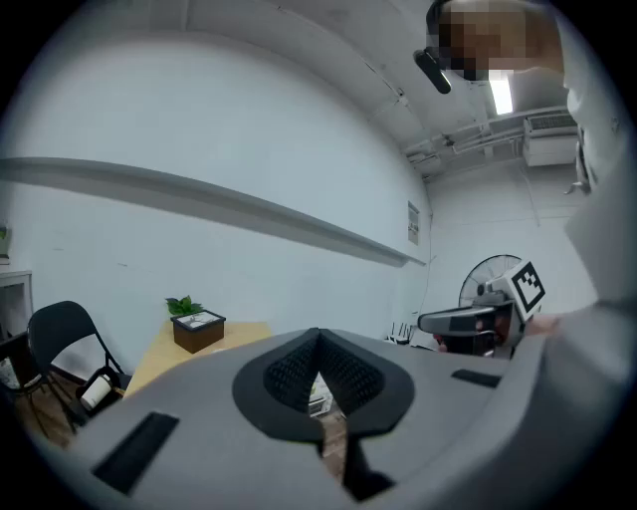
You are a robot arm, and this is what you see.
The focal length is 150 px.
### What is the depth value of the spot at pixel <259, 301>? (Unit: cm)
~92.0 cm

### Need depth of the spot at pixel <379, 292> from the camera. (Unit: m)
~1.678 m

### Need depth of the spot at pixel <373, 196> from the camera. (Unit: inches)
~54.6 in

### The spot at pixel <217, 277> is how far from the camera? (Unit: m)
~0.780 m

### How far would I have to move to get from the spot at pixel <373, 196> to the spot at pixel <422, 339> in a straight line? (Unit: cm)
~250.0 cm

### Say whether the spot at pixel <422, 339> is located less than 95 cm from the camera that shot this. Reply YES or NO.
NO

